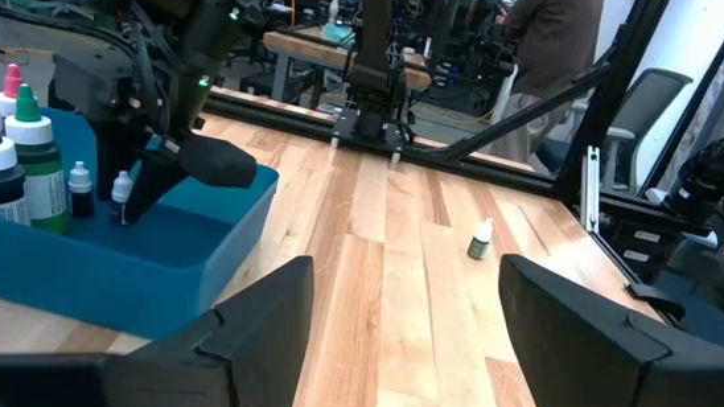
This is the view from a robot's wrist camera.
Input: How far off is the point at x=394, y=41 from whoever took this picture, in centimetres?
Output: 63.5 centimetres
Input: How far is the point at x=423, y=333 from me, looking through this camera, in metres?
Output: 0.356 metres
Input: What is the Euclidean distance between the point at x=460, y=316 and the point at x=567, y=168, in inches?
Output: 18.3 inches
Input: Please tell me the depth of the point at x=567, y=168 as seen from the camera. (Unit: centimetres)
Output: 73.1 centimetres
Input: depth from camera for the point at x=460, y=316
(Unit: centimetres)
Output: 38.8 centimetres
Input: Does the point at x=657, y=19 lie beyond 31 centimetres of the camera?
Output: yes
